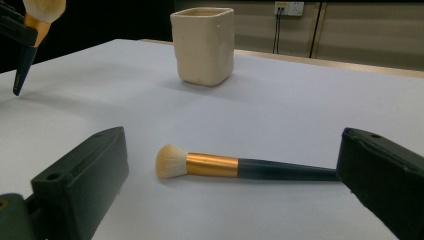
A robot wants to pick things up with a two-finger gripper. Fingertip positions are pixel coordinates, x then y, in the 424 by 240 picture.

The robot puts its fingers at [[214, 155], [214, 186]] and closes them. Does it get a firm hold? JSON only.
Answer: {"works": true}

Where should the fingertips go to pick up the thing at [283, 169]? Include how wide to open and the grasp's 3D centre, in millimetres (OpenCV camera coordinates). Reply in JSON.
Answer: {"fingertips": [[242, 157], [244, 188]], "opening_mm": 37, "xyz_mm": [29, 48, 198]}

